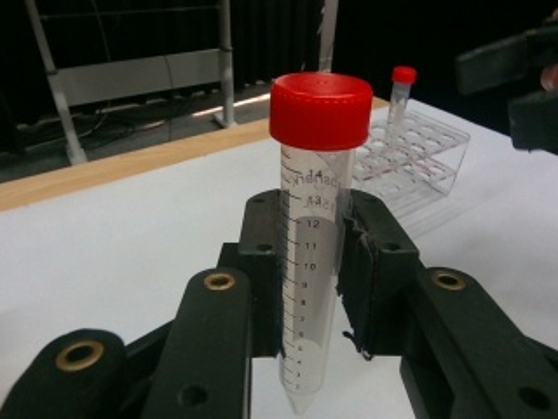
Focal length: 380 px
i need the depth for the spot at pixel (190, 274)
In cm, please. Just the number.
31
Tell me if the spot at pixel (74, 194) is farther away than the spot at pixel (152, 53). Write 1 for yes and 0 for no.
0
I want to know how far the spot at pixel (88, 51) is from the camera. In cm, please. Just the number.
170
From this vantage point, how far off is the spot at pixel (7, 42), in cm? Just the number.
168
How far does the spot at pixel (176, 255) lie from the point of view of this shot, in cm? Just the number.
33
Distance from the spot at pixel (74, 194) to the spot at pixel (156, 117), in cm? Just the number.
177
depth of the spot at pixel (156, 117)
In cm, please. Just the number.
204
